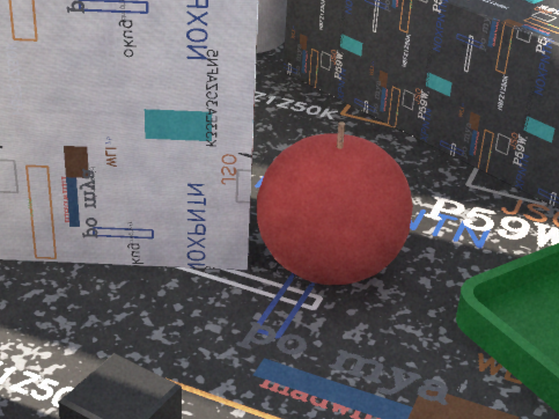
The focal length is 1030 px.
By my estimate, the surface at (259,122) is 0.523 m from the camera.
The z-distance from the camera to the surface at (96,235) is 0.409 m.
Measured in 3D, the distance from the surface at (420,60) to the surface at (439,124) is 0.032 m.
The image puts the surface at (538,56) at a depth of 0.445 m.
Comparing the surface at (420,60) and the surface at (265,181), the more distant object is the surface at (420,60).
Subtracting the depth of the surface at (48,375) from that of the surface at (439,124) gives 0.138 m.
